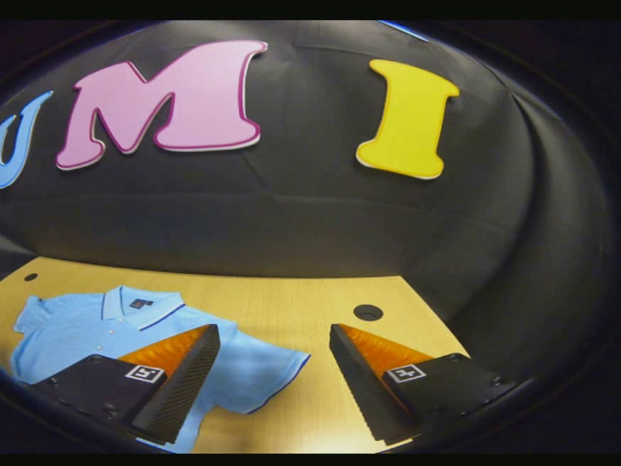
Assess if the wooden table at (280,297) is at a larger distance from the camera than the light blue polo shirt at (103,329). Yep
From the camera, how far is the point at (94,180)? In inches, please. Maybe 11.1in.
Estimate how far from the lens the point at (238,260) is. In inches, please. Close to 17.9in.
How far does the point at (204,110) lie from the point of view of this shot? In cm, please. 27.2cm or so.
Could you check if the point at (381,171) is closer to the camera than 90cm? Yep
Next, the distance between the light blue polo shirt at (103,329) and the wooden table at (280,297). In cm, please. I'd say 34.8cm.
